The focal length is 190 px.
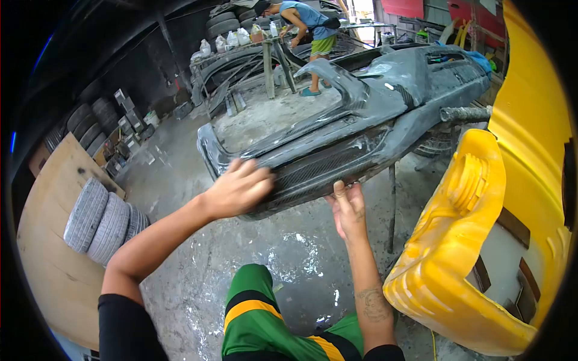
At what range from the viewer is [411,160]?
1190 mm

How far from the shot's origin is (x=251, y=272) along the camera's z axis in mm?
596

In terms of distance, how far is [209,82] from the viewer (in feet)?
9.990

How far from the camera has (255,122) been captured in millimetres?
1931

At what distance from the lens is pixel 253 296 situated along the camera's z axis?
504 mm

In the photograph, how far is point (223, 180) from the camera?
309 millimetres

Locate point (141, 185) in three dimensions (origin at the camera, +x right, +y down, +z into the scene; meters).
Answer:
(-2.032, 0.009, 1.818)

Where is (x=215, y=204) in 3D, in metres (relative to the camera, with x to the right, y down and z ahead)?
(-0.139, 0.034, 0.299)

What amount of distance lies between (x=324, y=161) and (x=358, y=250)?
187 millimetres

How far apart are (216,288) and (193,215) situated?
2.681 ft

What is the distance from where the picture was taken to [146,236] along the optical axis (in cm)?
22.0

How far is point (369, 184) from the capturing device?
1144 millimetres

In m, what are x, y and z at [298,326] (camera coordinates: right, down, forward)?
(0.016, 0.660, 0.667)

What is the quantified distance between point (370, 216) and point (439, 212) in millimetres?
890

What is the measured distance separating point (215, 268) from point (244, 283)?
531mm

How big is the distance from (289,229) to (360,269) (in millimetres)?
725

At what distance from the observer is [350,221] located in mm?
329
